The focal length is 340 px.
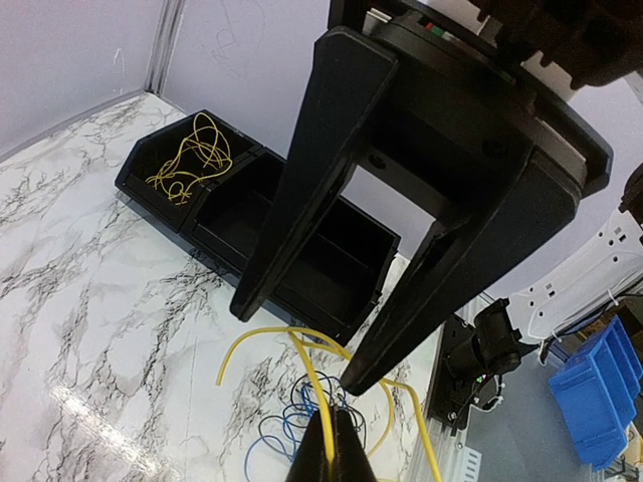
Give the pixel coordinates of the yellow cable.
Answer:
(301, 351)

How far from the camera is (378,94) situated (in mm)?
74

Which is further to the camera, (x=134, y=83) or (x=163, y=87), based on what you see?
(x=163, y=87)

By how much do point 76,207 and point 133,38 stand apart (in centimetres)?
35.4

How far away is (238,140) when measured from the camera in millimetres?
474

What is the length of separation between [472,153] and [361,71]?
38 mm

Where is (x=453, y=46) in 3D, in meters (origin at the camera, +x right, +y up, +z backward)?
(0.035, 0.055, -0.078)

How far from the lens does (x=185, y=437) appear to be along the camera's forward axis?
0.894 ft

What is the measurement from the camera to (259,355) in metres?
0.364

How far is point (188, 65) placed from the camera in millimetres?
576

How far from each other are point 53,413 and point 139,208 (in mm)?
281

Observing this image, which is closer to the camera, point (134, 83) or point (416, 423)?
point (416, 423)

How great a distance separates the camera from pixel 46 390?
0.753 ft

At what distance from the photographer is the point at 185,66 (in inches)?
22.85

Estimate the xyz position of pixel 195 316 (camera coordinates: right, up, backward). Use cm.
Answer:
(-14.9, -7.8, -35.7)

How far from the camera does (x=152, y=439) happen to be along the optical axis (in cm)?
25.6

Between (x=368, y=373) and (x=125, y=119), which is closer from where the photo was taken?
(x=368, y=373)

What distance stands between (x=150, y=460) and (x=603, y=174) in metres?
0.370
